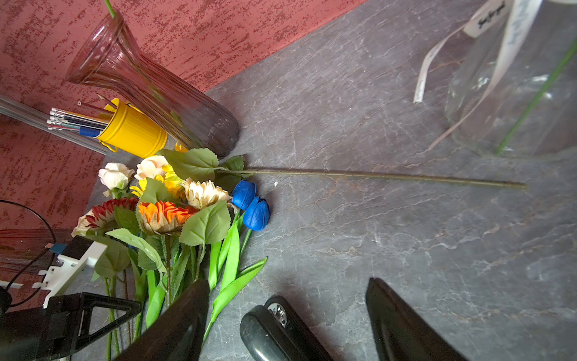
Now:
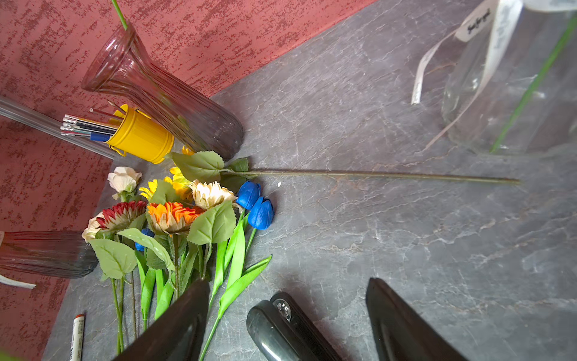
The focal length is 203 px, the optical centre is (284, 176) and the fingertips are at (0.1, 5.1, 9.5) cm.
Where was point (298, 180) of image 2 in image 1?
[295, 179]
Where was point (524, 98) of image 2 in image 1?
[535, 99]
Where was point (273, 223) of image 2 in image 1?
[269, 224]
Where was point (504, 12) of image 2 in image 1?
[523, 4]
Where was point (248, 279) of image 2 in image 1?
[242, 281]
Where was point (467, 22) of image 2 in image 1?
[477, 16]
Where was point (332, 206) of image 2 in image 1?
[330, 207]
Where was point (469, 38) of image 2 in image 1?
[479, 33]
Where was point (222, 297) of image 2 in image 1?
[216, 300]
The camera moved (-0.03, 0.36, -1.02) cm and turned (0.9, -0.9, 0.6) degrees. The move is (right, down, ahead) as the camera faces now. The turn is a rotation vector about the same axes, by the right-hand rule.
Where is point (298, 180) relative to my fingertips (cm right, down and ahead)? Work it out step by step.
In image 1: (295, 179)
Lens distortion: small
Corrected for the turn = (295, 179) rotated by (-0.9, 0.9, -0.6) degrees = (298, 182)
Parallax in y = 182 − 180 = 2 px, too small to triangulate
Depth ≈ 30.6 cm
Right of the camera = (x − centre x) × depth ÷ focal length = (298 − 284) × 30.6 ÷ 203 = 2.1 cm
Down from the camera = (y − centre y) × depth ÷ focal length = (180 − 176) × 30.6 ÷ 203 = 0.6 cm
From the fingertips = (right, down, depth) − fingertips = (2.1, 0.6, 30.6) − (0.1, 5.1, 9.5) = (2.0, -4.5, 21.1) cm
Between the fingers? no
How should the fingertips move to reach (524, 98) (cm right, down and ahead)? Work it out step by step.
In image 1: (535, 99)
Lens distortion: small
Corrected for the turn = (535, 99) rotated by (-0.9, 0.9, -0.6) degrees = (541, 98)
Parallax in x = 541 − 524 = 17 px
Pixels from centre = 541 − 284 = 257 px
Depth = (focal length × move right − pixels from centre × move ahead) ÷ parallax = (203 × (-0.03) − 257 × (-1.02)) ÷ 17 = (-6.09 − (-262.14)) ÷ 17 = 256.05 ÷ 17 = 15.1 cm
Right of the camera ≈ 18.0 cm
Down from the camera ≈ -5.4 cm
From the fingertips = (right, down, depth) − fingertips = (18.0, -5.4, 15.1) − (0.1, 5.1, 9.5) = (17.9, -10.5, 5.6) cm
Between the fingers? no
